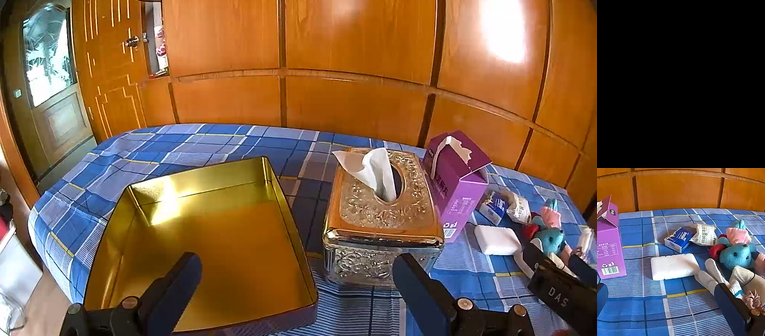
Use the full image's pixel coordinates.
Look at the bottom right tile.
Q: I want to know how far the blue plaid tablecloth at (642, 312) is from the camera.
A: approx. 20.3 centimetres
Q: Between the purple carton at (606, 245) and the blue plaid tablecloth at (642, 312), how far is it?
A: approx. 12.9 centimetres
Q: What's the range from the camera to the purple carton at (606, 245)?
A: approx. 19.4 centimetres
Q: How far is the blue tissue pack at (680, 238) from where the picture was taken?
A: approx. 33.5 centimetres
